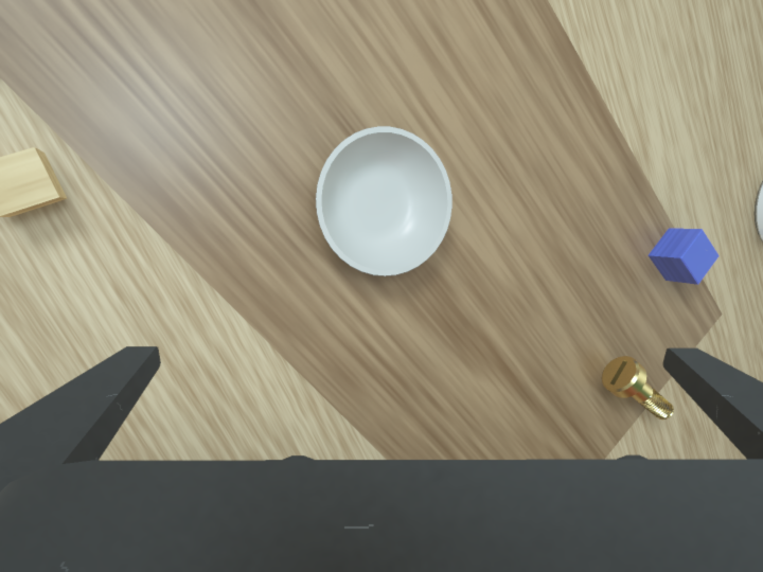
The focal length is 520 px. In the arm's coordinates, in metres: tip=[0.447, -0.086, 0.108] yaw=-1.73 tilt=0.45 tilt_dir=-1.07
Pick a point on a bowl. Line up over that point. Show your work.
Bowl: at (384, 200)
Spot straight below the gripper: (260, 269)
Gap right in the image ~ 0.075 m
Gap up in the image ~ 0.040 m
Image right, in the arm's axes = (cos(yaw), sin(yaw)) = (cos(-1.73), sin(-1.73)) = (-0.159, -0.987)
Image up, in the arm's axes = (-sin(yaw), cos(yaw)) = (0.987, -0.159)
Move = gap right * image right + gap up * image up = 0.075 * (-0.159, -0.987) + 0.040 * (0.987, -0.159) = (0.028, -0.080) m
New position = tip + move = (0.447, -0.086) + (0.028, -0.080) = (0.475, -0.166) m
Length of the move = sqrt(0.028**2 + (-0.080)**2) = 0.085 m
Lined up before moving (within 0.02 m)? 0.085 >= 0.02, so no
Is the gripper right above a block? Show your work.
Block: at (27, 182)
Spot straight below the gripper: (260, 269)
Gap right in the image ~ -0.104 m
Gap up in the image ~ 0.045 m
Image right, in the arm's axes = (cos(yaw), sin(yaw)) = (cos(-1.73), sin(-1.73)) = (-0.159, -0.987)
Image up, in the arm's axes = (-sin(yaw), cos(yaw)) = (0.987, -0.159)
Move = gap right * image right + gap up * image up = -0.104 * (-0.159, -0.987) + 0.045 * (0.987, -0.159) = (0.061, 0.095) m
New position = tip + move = (0.447, -0.086) + (0.061, 0.095) = (0.508, 0.009) m
Length of the move = sqrt(0.061**2 + 0.095**2) = 0.113 m
Lined up (within 0.02 m)? 0.113 >= 0.02, so no
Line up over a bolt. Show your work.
Bolt: at (633, 383)
Spot straight below the gripper: (260, 269)
Gap right in the image ~ 0.260 m
Gap up in the image ~ -0.088 m
Image right, in the arm's axes = (cos(yaw), sin(yaw)) = (cos(-1.73), sin(-1.73)) = (-0.159, -0.987)
Image up, in the arm's axes = (-sin(yaw), cos(yaw)) = (0.987, -0.159)
Move = gap right * image right + gap up * image up = 0.260 * (-0.159, -0.987) + (-0.088) * (0.987, -0.159) = (-0.128, -0.243) m
New position = tip + move = (0.447, -0.086) + (-0.128, -0.243) = (0.319, -0.329) m
Length of the move = sqrt((-0.128)**2 + (-0.243)**2) = 0.275 m
Lined up before moving (within 0.02 m)? 0.275 >= 0.02, so no
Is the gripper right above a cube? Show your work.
Cube: at (684, 255)
Spot straight below the gripper: (260, 269)
Gap right in the image ~ 0.302 m
Gap up in the image ~ 0.004 m
Image right, in the arm's axes = (cos(yaw), sin(yaw)) = (cos(-1.73), sin(-1.73)) = (-0.159, -0.987)
Image up, in the arm's axes = (-sin(yaw), cos(yaw)) = (0.987, -0.159)
Move = gap right * image right + gap up * image up = 0.302 * (-0.159, -0.987) + 0.004 * (0.987, -0.159) = (-0.044, -0.299) m
New position = tip + move = (0.447, -0.086) + (-0.044, -0.299) = (0.403, -0.385) m
Length of the move = sqrt((-0.044)**2 + (-0.299)**2) = 0.302 m
Lined up (within 0.02 m)? 0.302 >= 0.02, so no
